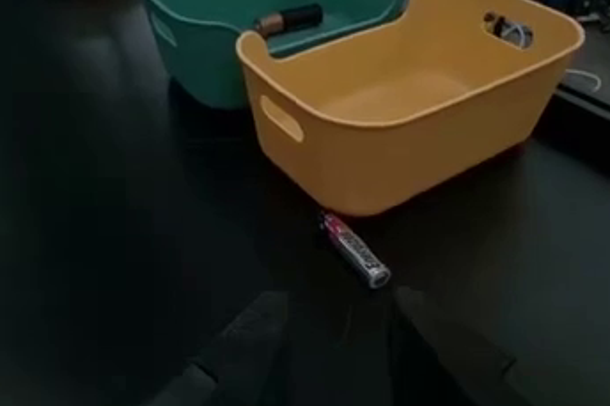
How far apart are the fingertips and the yellow bin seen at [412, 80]? (in m) No need to be exact. Format: JSON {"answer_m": 0.27}
